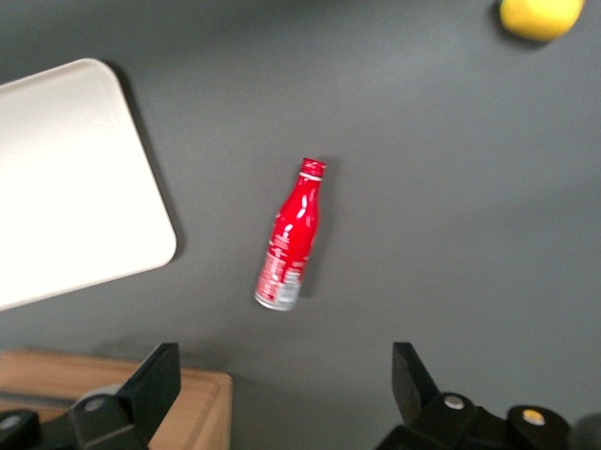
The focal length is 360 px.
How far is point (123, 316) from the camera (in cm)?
49.2
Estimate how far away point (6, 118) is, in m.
0.438
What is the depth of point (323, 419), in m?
0.514
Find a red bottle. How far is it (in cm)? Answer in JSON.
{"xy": [297, 219], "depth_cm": 41.1}
